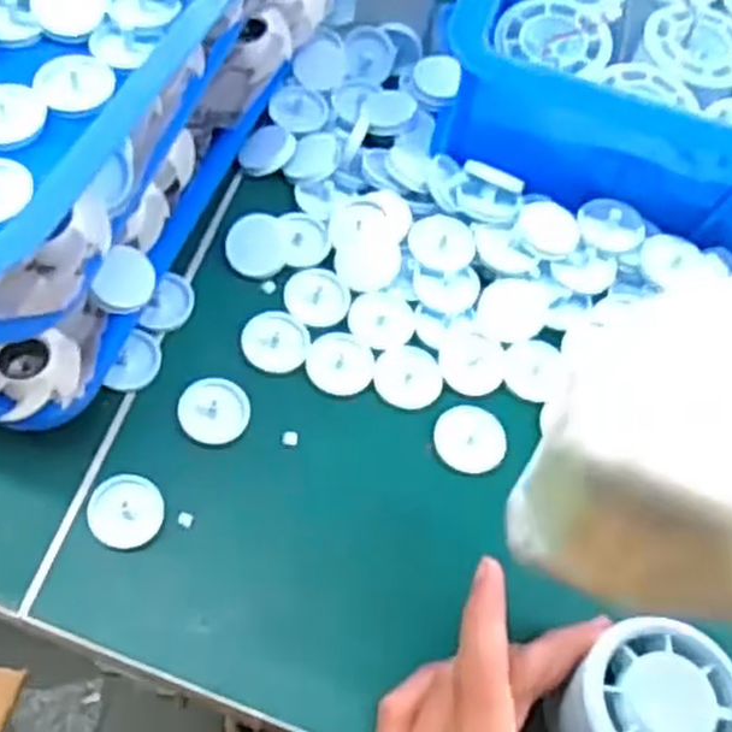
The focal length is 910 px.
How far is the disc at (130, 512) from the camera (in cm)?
39.1
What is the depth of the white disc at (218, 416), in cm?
41.3
